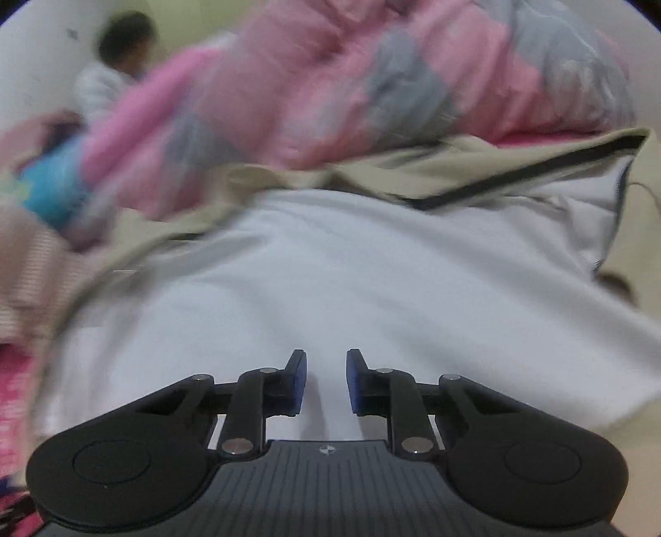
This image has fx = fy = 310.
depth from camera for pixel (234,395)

About 3.2 inches.

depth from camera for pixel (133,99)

About 16.6 inches.

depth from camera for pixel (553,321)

About 6.0 inches.

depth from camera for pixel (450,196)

About 11.1 inches.

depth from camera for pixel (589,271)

About 6.1 inches.

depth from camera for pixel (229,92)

About 14.6 inches.

